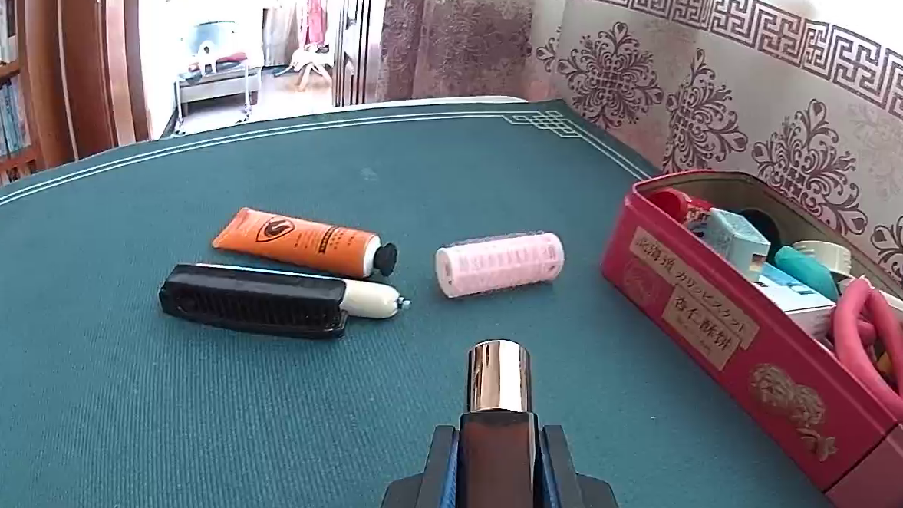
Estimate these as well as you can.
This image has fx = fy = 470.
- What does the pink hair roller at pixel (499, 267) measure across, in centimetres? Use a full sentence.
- The pink hair roller at pixel (499, 267) has a width of 2.9 centimetres.
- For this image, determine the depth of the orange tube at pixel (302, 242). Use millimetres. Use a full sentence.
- The orange tube at pixel (302, 242) sits 241 millimetres from the camera.
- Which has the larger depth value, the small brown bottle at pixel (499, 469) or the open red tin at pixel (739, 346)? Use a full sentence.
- Of the small brown bottle at pixel (499, 469) and the open red tin at pixel (739, 346), the one farther from the camera is the open red tin.
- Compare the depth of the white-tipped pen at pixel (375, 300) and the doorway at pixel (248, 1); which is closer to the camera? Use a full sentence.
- Looking at the white-tipped pen at pixel (375, 300) and the doorway at pixel (248, 1), what sits nearer the lens is the white-tipped pen.
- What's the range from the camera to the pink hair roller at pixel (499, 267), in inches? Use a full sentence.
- The distance between the lens and the pink hair roller at pixel (499, 267) is 9.8 inches.
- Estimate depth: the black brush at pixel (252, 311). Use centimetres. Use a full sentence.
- The depth of the black brush at pixel (252, 311) is 20.1 centimetres.
